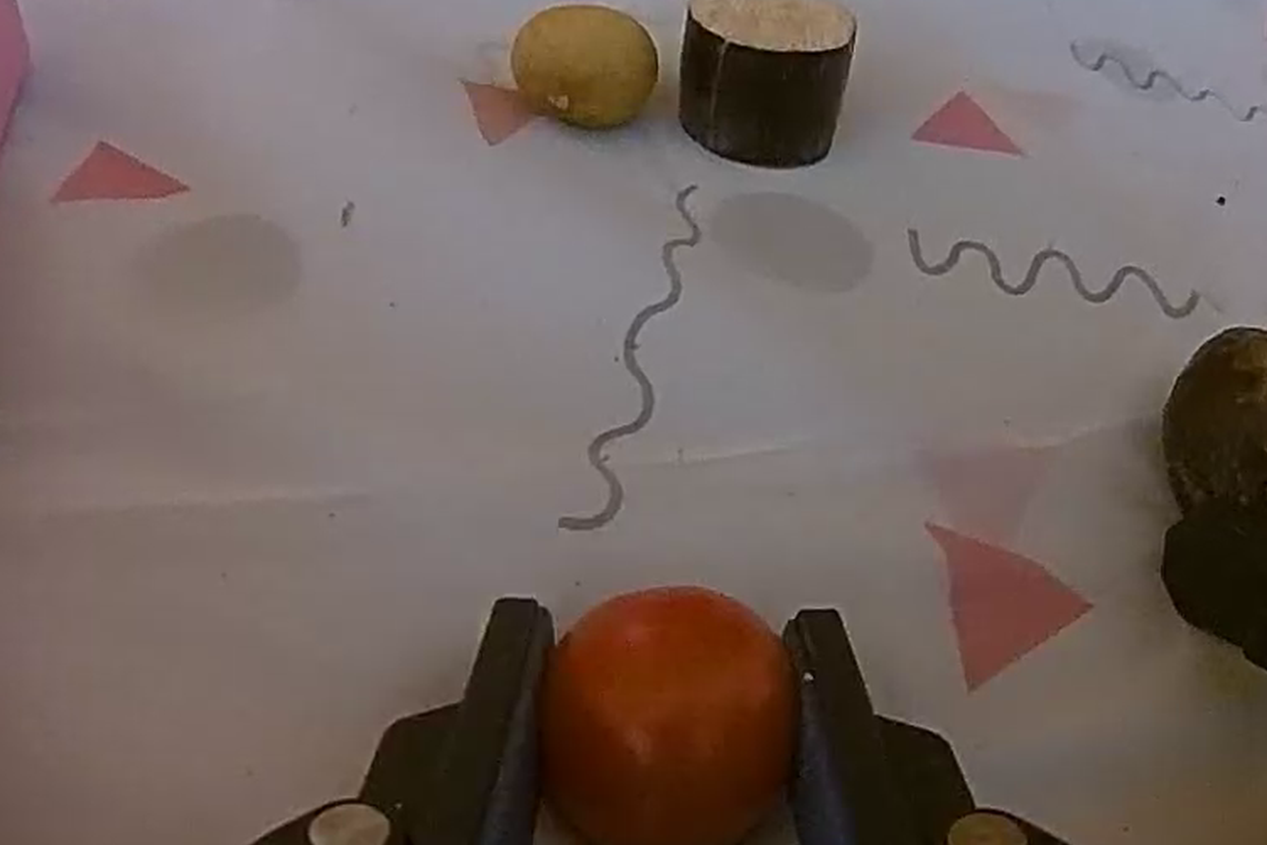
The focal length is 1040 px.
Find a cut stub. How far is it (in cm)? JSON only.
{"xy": [765, 68], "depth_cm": 19.4}
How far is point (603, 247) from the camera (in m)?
0.18
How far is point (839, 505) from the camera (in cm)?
14.4
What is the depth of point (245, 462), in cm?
13.4
